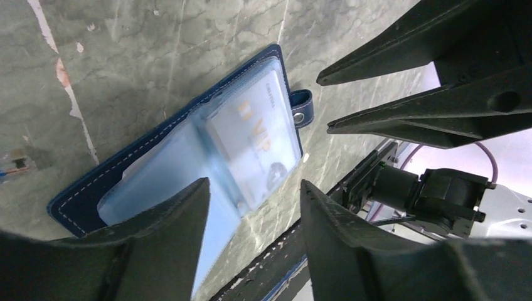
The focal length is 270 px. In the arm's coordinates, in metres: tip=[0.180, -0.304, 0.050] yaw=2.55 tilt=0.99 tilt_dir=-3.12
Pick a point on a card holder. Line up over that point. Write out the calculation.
Card holder: pixel (204, 142)
Going straight down, the gripper lands at: (220, 169)
Error right in the picture ≈ -0.010 m
Error up in the picture ≈ 0.021 m
Picture right, in the arm's axes = (cos(yaw), sin(yaw)) = (cos(2.55), sin(2.55)) = (-0.830, 0.558)
Picture up, in the arm's axes = (-sin(yaw), cos(yaw)) = (-0.558, -0.830)
Move = error right * picture right + error up * picture up = -0.010 * (-0.830, 0.558) + 0.021 * (-0.558, -0.830) = (-0.003, -0.023) m
New position = tip + move = (0.180, -0.304) + (-0.003, -0.023) = (0.177, -0.327) m
Length of the move = sqrt((-0.003)^2 + (-0.023)^2) = 0.023 m
Already lined up (within 0.02 m)? 0.023 >= 0.02, so no
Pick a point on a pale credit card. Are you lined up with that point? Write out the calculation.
Pale credit card: pixel (250, 125)
Going straight down, the gripper lands at: (220, 169)
Error right in the picture ≈ 0.022 m
Error up in the picture ≈ 0.024 m
Picture right, in the arm's axes = (cos(yaw), sin(yaw)) = (cos(2.55), sin(2.55)) = (-0.830, 0.558)
Picture up, in the arm's axes = (-sin(yaw), cos(yaw)) = (-0.558, -0.830)
Move = error right * picture right + error up * picture up = 0.022 * (-0.830, 0.558) + 0.024 * (-0.558, -0.830) = (-0.032, -0.008) m
New position = tip + move = (0.180, -0.304) + (-0.032, -0.008) = (0.148, -0.312) m
Length of the move = sqrt((-0.032)^2 + (-0.008)^2) = 0.033 m
Lined up (within 0.02 m)? 0.033 >= 0.02, so no
